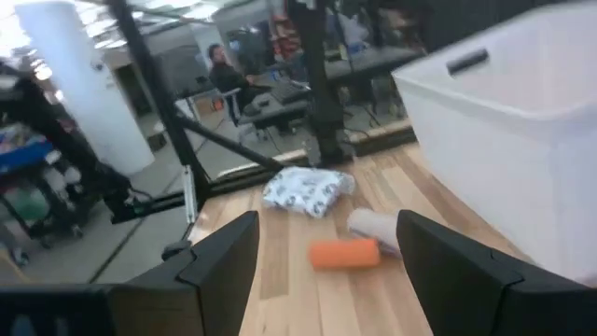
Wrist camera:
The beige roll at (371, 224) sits 382 millimeters from the gripper's fingertips.
